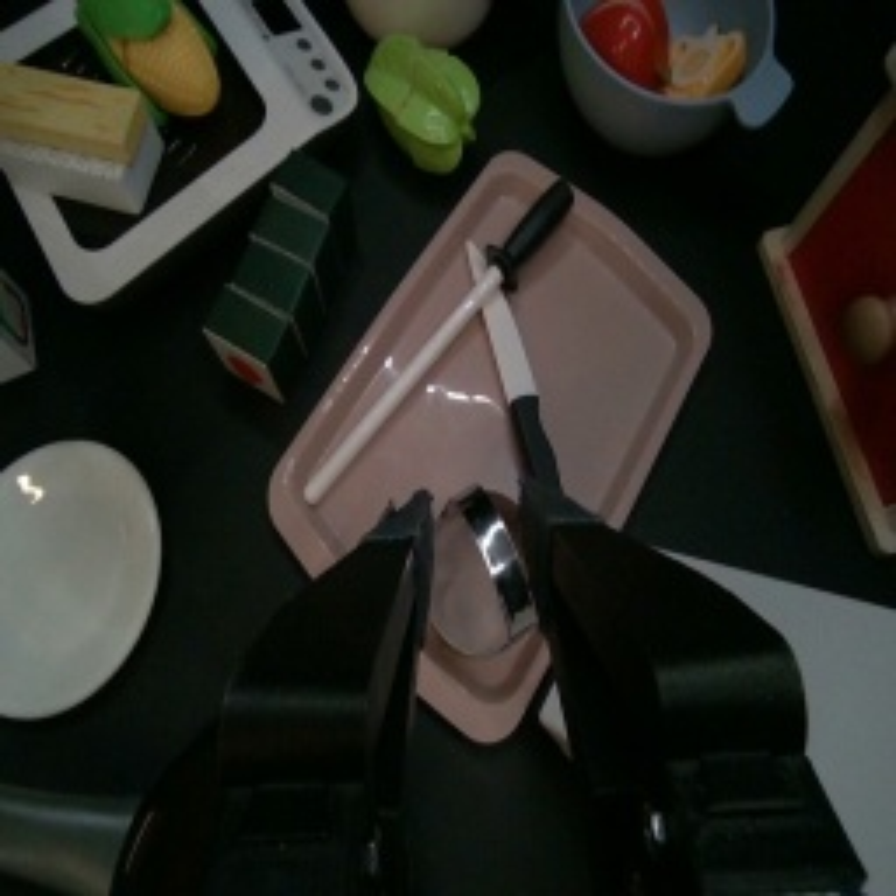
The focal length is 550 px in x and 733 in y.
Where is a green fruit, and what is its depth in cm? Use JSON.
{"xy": [428, 99], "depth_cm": 31.1}
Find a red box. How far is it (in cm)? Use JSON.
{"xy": [845, 267], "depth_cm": 28.4}
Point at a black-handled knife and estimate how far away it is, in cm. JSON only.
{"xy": [519, 239], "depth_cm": 30.6}
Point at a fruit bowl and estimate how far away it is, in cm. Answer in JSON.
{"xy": [666, 43], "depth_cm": 31.5}
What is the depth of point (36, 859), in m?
0.21
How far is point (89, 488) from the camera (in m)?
0.28
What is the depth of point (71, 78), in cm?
27.1
